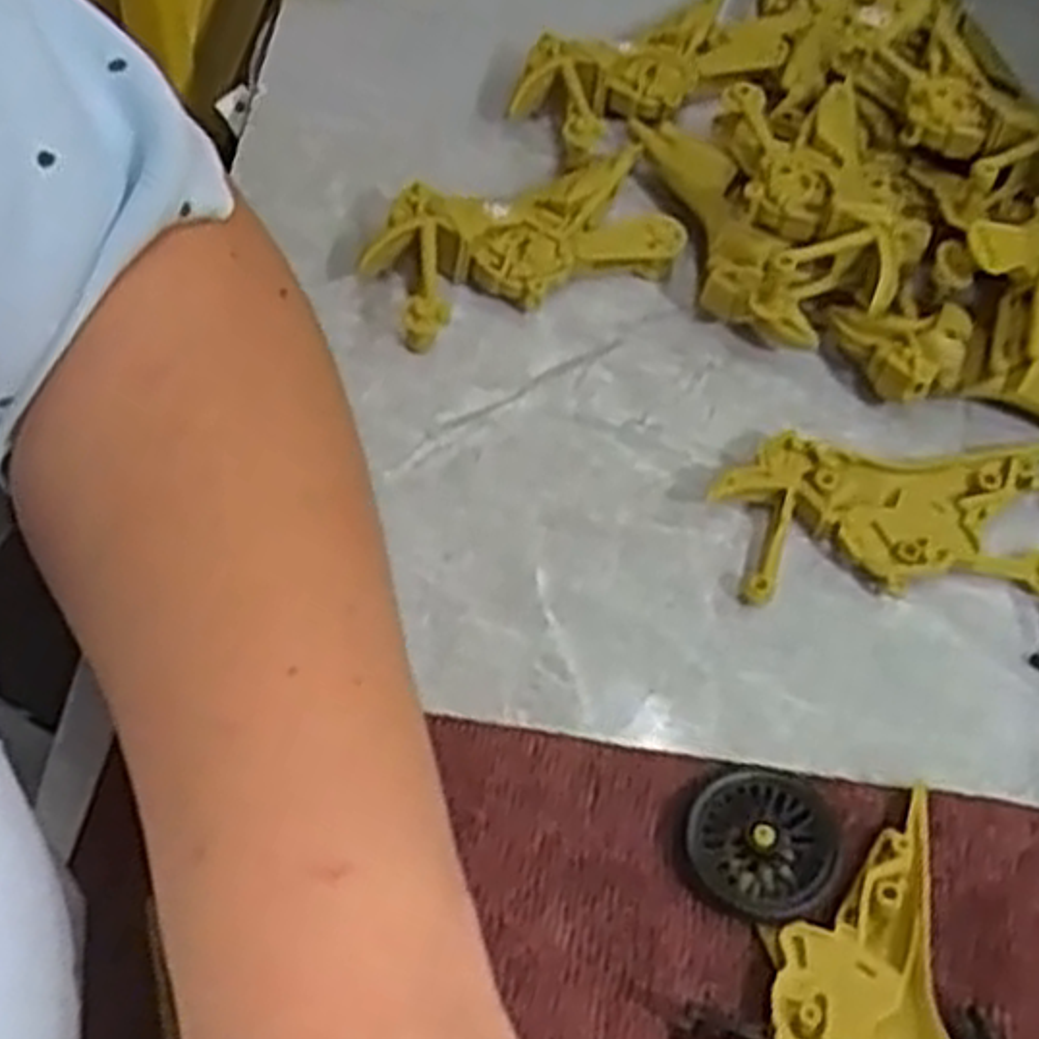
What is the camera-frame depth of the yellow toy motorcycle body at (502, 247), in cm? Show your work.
Edge pixels: (401, 320), (686, 230)
Physical size parallel to the image plane ≈ 9.6 cm
Apparent size = sqrt((686 - 401)^2 + (320 - 230)^2) = 299 px
Focal length ≈ 1430 px
Distance = focal length * physical size / apparent size = 1430 * 9.6 / 299 = 45.9 cm
